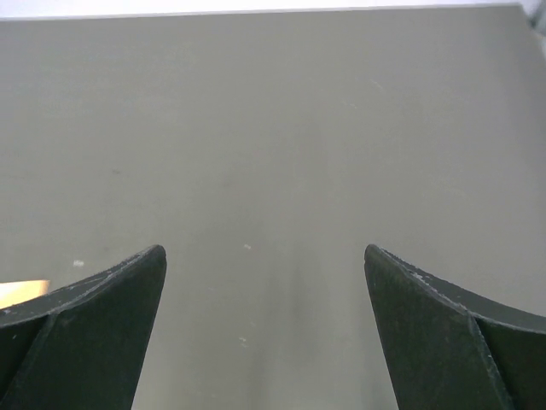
The distance between the lens and the spot at (x=525, y=155) is 35.1cm.
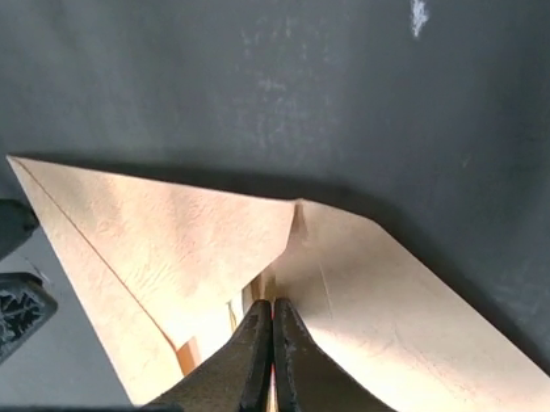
The distance between the lens and the spot at (x=533, y=301) is 11.0cm.
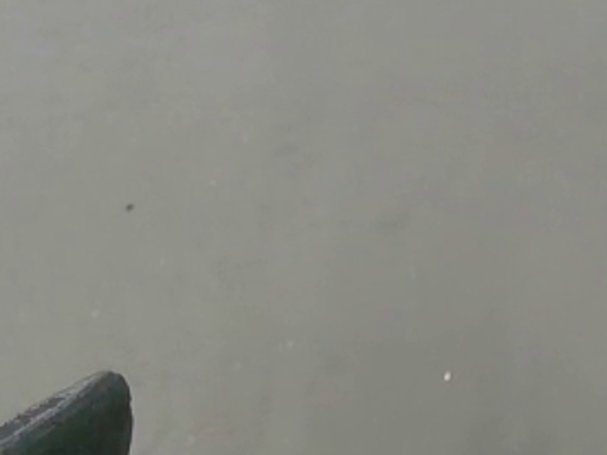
The distance between the lens and the spot at (x=597, y=9) is 40.3cm.
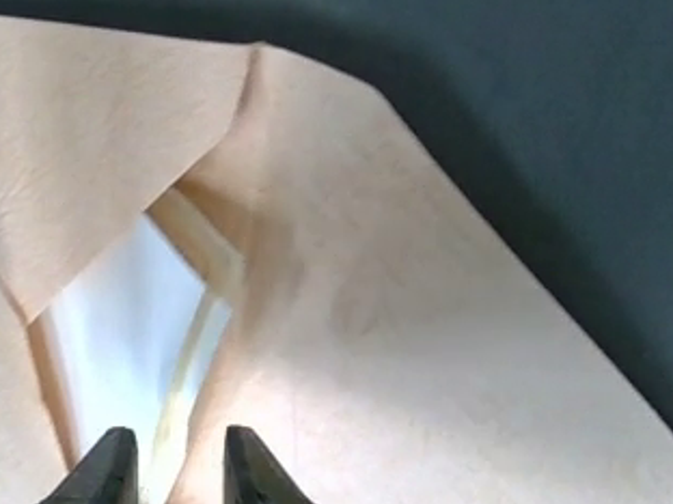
The distance between the lens and the spot at (x=7, y=343) is 18.6cm.
